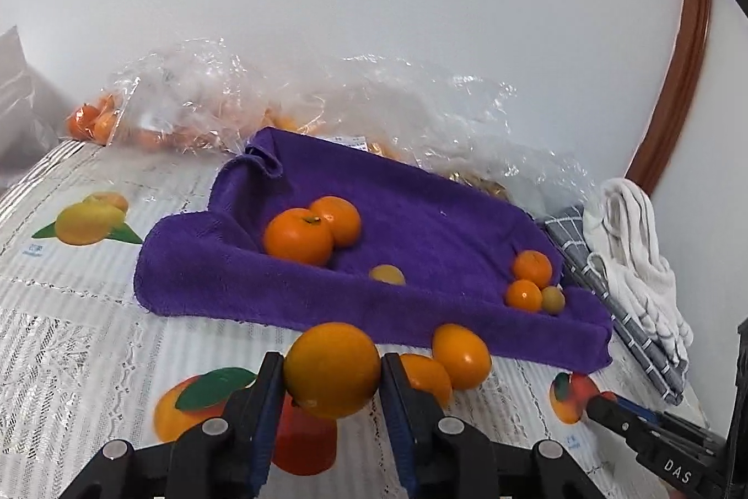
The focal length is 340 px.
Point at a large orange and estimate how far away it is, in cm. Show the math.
Pixel: (332, 365)
Endpoints: (298, 404), (367, 335)
Apparent size = √((367 - 298)² + (404 - 335)²) = 98 px
Physical size ≈ 3.3 cm
Depth = focal length · physical size / apparent size = 340 · 3.3 / 98 = 11.4 cm
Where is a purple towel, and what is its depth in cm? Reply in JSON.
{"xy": [454, 240], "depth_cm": 31.7}
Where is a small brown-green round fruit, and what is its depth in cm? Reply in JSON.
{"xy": [552, 298], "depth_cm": 26.2}
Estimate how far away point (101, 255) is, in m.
0.18
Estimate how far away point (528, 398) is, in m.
0.19
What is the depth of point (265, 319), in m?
0.18
